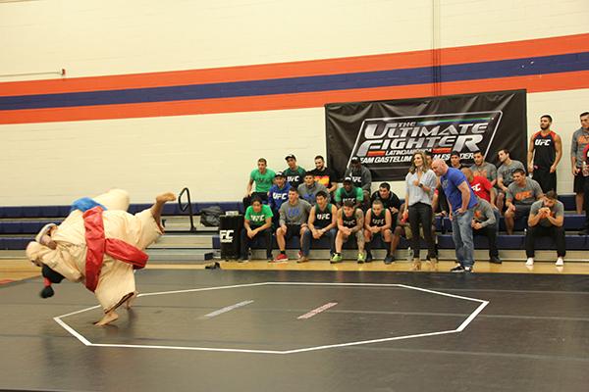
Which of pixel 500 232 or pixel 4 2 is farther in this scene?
pixel 4 2

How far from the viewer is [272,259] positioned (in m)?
10.3

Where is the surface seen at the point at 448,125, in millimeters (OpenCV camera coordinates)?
(2593, -1185, 10883)

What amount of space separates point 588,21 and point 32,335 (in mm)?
9126

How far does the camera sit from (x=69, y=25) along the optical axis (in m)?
12.7

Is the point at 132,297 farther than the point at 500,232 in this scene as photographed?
No

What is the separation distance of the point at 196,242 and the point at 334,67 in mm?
3967

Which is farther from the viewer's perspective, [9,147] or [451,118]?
[9,147]

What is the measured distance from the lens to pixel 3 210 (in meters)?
13.0

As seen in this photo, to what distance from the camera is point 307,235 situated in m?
10.1

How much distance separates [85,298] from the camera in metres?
7.01

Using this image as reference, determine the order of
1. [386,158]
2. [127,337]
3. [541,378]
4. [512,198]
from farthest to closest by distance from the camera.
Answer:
[386,158] > [512,198] > [127,337] > [541,378]

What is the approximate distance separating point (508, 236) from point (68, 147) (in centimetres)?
850

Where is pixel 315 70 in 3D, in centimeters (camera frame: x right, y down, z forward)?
(38, -226, 1157)

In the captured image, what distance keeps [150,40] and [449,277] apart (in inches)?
304

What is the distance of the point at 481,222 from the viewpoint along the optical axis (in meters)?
9.13

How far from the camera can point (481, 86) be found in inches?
423

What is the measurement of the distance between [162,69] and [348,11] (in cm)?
369

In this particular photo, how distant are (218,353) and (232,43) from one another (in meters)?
8.43

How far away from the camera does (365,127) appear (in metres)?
11.4

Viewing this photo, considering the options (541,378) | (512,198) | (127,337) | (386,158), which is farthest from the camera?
(386,158)

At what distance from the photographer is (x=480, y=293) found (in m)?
6.47

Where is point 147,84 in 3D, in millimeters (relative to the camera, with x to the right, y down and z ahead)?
(-2824, -2144, 12406)
